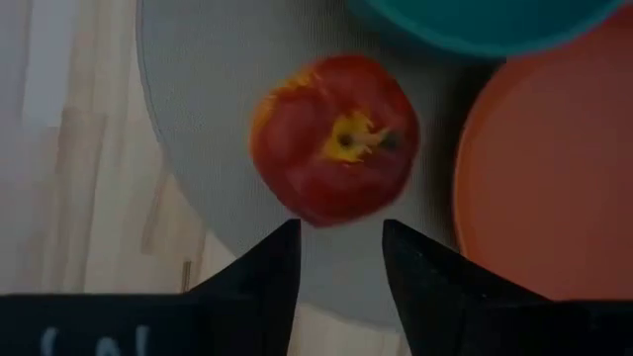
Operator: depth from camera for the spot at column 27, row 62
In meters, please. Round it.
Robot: Roughly 0.18 meters.
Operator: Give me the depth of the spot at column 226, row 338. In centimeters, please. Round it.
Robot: Its depth is about 4 centimeters.
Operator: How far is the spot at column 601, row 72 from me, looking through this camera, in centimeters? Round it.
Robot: Around 20 centimeters.
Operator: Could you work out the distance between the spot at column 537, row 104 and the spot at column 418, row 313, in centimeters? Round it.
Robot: I get 18 centimeters.
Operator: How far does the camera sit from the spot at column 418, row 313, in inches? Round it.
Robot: I'd say 3 inches.
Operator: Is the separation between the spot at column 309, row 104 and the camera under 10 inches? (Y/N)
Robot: Y.
